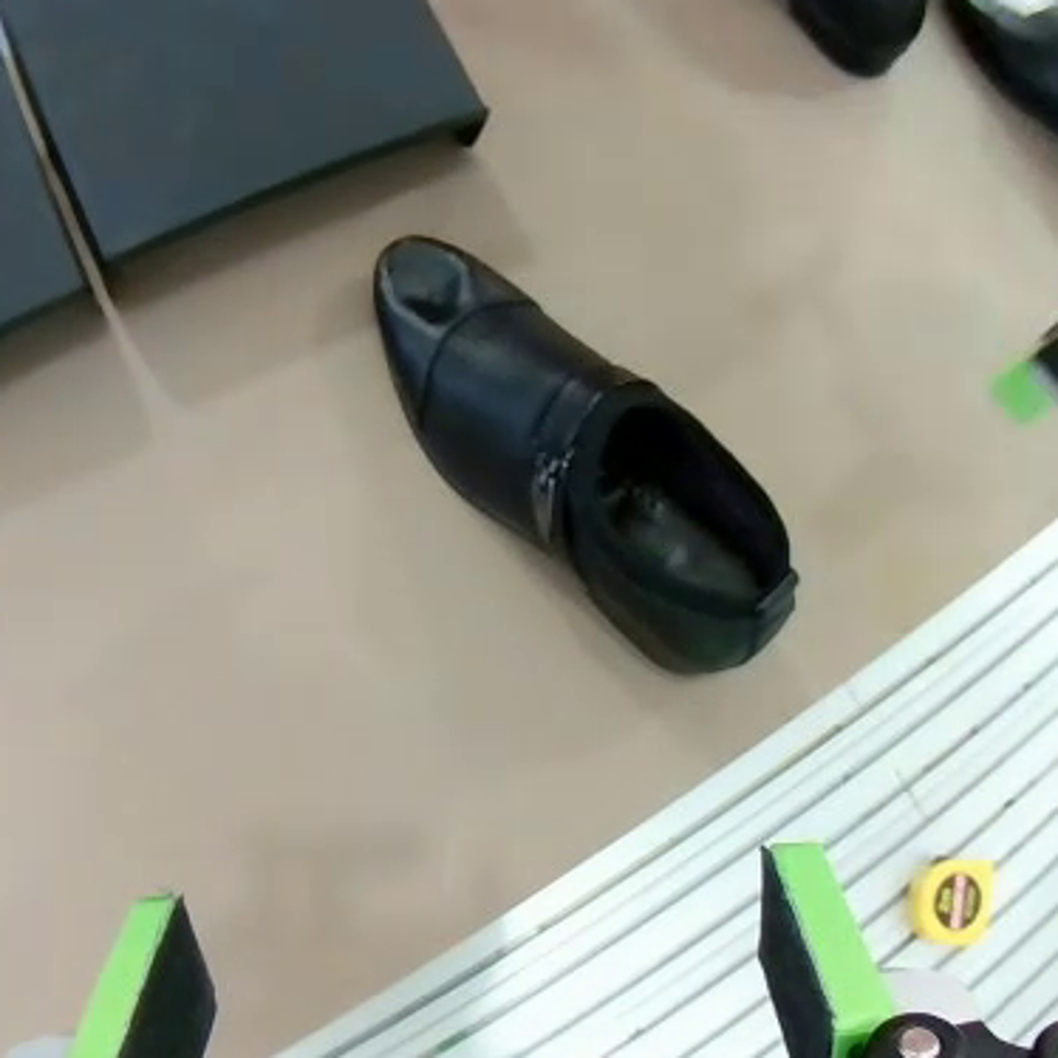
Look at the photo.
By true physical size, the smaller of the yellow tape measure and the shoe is the yellow tape measure.
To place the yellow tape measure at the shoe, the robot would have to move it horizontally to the left in the image.
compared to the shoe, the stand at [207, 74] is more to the left in this shot.
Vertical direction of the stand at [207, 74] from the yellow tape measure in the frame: up
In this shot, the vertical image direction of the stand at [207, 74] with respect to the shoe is up.
